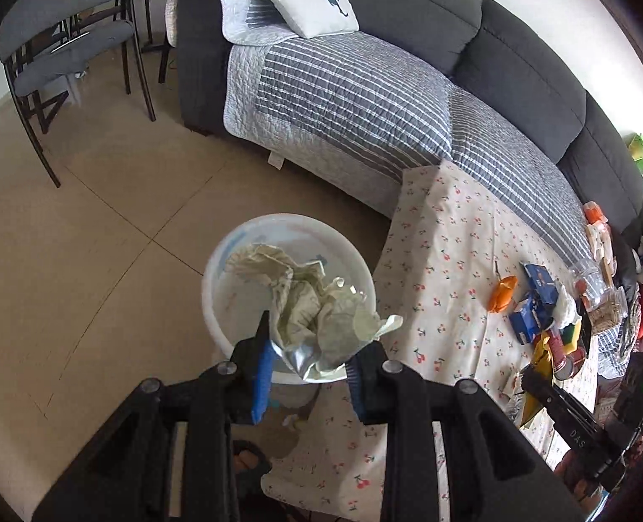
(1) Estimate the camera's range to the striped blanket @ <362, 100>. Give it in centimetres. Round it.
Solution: 44
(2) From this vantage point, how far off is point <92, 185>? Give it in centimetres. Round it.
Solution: 55
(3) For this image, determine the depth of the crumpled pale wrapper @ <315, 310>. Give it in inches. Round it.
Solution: 4
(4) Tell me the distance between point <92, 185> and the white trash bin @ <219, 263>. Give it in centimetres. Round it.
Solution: 72
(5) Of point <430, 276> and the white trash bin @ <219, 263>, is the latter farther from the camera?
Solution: Nope.
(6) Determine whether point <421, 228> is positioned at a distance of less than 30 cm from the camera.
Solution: Nope.
